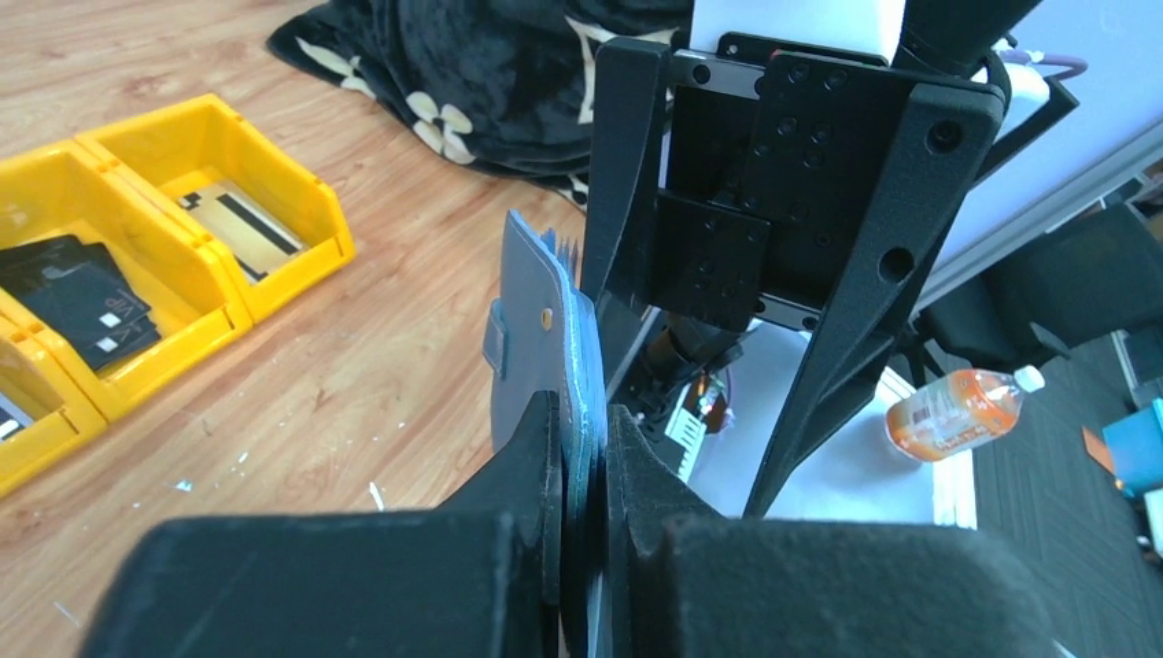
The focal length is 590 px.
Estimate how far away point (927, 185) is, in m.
0.147
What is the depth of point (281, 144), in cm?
62.5
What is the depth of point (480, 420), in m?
0.570
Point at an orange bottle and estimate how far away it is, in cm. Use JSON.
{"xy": [963, 410], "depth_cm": 79.1}
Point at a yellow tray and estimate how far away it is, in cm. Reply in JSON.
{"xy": [37, 387], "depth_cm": 37.7}
